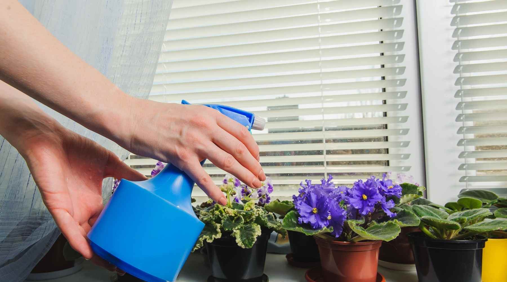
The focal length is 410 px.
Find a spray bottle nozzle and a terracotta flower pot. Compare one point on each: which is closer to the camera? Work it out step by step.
Spray bottle nozzle: pixel (238, 116), depth: about 44.6 cm
Terracotta flower pot: pixel (398, 248), depth: about 64.9 cm
Depths: 44.6 < 64.9
Closer: spray bottle nozzle
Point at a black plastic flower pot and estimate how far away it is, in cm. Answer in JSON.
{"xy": [303, 247], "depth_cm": 67.1}
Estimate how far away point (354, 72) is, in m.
0.817
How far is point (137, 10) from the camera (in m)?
0.726
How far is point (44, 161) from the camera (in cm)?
43.9
